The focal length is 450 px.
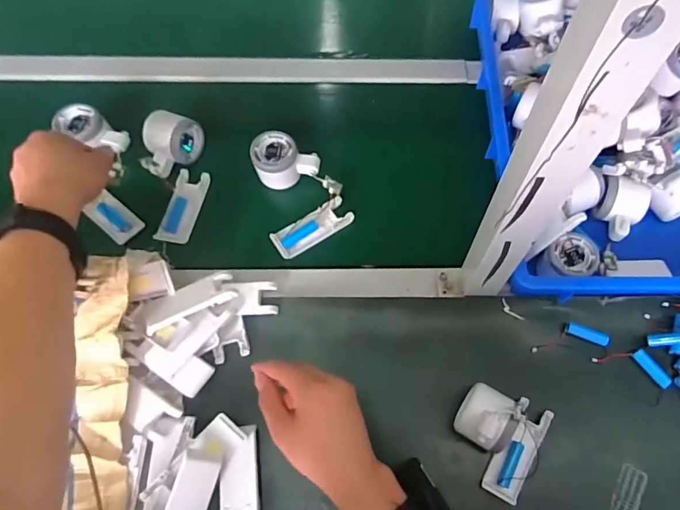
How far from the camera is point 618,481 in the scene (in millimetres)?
448

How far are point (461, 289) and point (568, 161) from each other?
277 mm

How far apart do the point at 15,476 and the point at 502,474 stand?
0.41m

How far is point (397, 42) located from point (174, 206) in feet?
2.31

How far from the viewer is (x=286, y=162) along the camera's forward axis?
60.3 centimetres

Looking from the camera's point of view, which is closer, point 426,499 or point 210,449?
point 426,499

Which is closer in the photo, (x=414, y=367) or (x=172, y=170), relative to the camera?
(x=414, y=367)

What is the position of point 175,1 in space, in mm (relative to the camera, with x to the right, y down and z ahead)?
(-287, -448, 882)

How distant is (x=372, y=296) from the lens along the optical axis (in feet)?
1.84

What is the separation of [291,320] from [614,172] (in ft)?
1.43

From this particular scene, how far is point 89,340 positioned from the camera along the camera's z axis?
48.6 cm

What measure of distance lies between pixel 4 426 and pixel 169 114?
0.45 metres

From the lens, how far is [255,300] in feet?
1.80

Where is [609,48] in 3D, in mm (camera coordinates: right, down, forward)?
(129, -98, 209)

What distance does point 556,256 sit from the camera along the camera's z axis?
49.8 centimetres

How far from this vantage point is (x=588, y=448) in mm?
463

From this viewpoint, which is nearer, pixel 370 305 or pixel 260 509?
pixel 260 509

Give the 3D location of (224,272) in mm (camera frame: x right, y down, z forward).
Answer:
(-135, 24, 563)

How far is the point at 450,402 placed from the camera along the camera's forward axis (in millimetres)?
496

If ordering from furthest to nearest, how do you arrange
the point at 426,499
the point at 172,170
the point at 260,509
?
1. the point at 172,170
2. the point at 260,509
3. the point at 426,499

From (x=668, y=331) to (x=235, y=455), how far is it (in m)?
0.52

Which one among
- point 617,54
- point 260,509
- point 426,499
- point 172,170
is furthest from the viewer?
point 172,170

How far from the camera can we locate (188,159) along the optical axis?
25.79 inches
